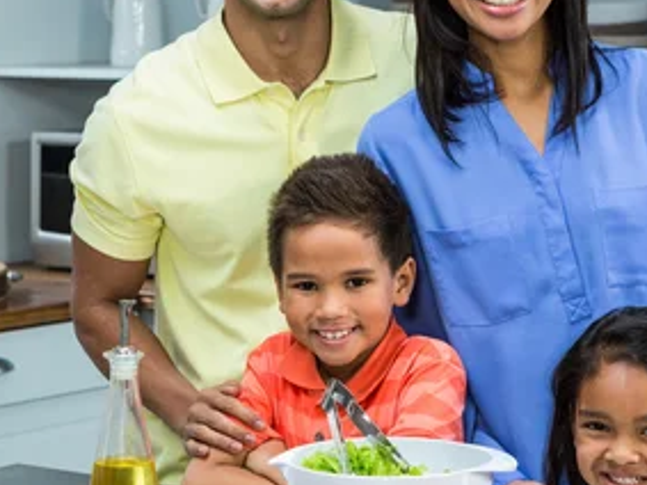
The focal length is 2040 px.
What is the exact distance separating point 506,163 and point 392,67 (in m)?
0.43

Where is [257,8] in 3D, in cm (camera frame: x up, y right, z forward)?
(31, -9, 266)

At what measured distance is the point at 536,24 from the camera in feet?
8.03

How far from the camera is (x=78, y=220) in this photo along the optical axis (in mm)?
2831

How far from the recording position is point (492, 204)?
2.40 metres

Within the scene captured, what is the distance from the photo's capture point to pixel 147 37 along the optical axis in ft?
15.6

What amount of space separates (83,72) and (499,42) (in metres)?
2.38

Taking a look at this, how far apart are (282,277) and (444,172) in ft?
0.77

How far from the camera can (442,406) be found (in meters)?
2.29

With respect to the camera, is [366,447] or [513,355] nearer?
[366,447]

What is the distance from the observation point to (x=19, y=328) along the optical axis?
13.9ft

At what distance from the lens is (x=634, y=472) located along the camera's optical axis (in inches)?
91.1

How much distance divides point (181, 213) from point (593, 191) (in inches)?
23.7

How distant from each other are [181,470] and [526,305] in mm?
599

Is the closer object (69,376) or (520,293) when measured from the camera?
(520,293)

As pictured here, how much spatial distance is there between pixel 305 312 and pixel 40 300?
2.12 metres

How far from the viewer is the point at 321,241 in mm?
2311

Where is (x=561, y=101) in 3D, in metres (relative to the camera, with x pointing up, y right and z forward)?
(0.17, 0.28, 2.42)

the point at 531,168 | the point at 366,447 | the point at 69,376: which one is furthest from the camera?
the point at 69,376

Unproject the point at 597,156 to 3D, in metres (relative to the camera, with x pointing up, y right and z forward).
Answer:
(0.10, 0.32, 2.40)

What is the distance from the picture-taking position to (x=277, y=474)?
225cm

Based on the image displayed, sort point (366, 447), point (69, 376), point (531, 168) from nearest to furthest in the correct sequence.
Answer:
point (366, 447), point (531, 168), point (69, 376)

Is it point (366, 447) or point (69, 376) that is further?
point (69, 376)
